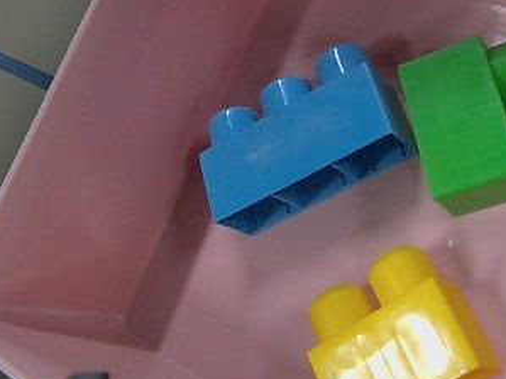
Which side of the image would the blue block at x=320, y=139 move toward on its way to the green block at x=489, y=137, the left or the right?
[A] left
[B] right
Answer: [B] right
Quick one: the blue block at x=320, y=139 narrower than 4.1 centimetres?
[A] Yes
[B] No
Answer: [B] No
